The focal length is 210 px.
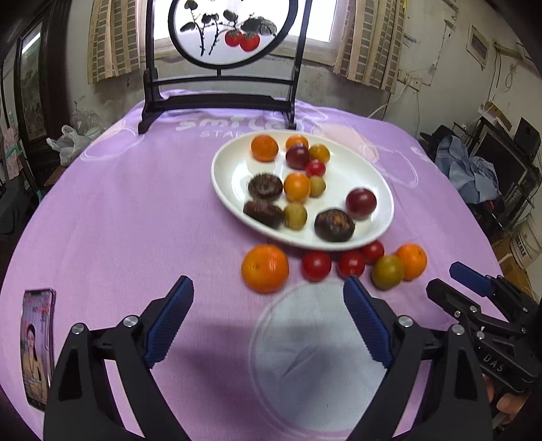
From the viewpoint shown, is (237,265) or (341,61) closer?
(237,265)

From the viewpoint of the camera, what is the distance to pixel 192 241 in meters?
0.21

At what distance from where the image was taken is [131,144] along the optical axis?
33.5cm

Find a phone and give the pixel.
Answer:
(37,345)

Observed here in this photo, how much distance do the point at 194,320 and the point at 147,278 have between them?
0.07 meters

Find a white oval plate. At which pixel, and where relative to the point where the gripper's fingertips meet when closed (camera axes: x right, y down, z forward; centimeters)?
[338, 176], offset (11.6, -11.0, 18.9)

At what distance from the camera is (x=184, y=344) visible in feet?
0.48

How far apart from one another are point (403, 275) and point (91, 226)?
0.38 metres

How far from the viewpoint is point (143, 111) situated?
36.4 cm

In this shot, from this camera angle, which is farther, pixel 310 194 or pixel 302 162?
pixel 302 162

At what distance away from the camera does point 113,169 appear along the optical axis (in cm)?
27.4

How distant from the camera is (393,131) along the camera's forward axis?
0.51 meters

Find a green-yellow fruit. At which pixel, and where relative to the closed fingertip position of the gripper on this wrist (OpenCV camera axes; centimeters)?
(388, 271), offset (12.2, 1.4, 5.0)

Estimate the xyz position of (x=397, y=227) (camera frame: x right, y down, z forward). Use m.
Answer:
(0.195, 0.006, 0.270)

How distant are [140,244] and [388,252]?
0.988 feet

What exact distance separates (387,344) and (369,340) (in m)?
0.02

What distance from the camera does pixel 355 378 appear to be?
0.14 m

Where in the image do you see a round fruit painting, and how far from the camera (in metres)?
(220,105), 0.422 metres

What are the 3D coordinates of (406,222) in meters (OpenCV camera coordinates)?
(0.220, -0.001, 0.278)

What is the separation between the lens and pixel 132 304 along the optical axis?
6.21 inches

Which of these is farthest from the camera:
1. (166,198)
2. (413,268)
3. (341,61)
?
(341,61)
